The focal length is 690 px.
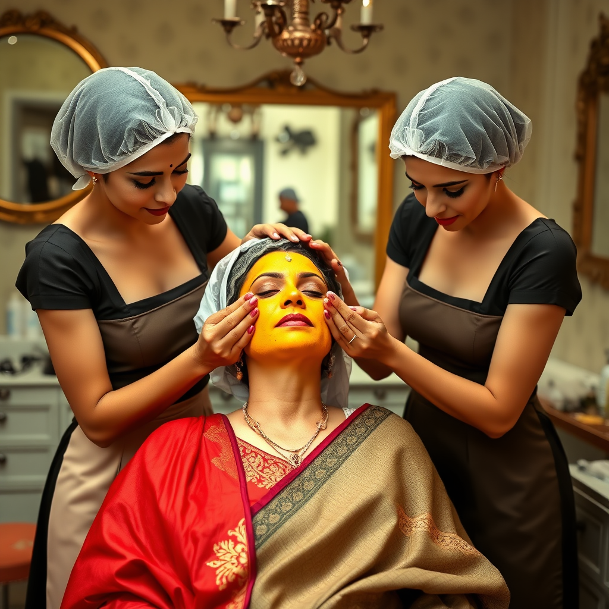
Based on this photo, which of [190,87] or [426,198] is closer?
[426,198]

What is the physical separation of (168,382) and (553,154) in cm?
243

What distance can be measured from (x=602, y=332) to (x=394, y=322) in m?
1.48

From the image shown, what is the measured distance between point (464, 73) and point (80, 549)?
284 centimetres

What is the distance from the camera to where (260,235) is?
1.69m

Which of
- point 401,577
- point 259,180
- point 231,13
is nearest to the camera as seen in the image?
point 401,577

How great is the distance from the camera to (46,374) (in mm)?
3049

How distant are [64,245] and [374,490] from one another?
829mm

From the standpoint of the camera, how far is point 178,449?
1438 mm

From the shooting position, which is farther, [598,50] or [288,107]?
[288,107]

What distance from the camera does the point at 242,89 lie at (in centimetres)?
326

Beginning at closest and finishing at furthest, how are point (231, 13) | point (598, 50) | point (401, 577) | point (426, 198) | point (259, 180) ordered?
point (401, 577), point (426, 198), point (231, 13), point (598, 50), point (259, 180)

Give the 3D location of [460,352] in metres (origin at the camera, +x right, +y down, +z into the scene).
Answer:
(0.36, 0.11, 1.60)

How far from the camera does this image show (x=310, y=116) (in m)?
3.29

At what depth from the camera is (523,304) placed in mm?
1454

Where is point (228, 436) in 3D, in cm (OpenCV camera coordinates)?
(-16, 28, 148)

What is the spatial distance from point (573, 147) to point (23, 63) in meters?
2.53

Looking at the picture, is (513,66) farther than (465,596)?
Yes

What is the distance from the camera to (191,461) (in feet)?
4.62

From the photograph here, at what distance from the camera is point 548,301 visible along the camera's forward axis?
1.44 meters

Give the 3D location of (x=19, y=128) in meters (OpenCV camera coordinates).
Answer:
(-1.32, -0.82, 3.19)

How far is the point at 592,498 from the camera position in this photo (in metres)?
1.82

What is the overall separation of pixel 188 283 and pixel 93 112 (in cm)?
47
